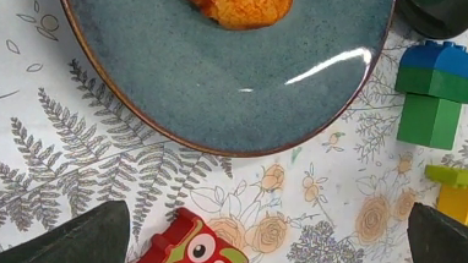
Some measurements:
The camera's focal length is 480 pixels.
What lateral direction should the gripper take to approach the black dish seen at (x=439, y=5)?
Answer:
right
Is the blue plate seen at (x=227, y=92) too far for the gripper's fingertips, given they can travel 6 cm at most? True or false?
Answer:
true
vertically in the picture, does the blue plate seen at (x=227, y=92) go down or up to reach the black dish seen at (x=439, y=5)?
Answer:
up
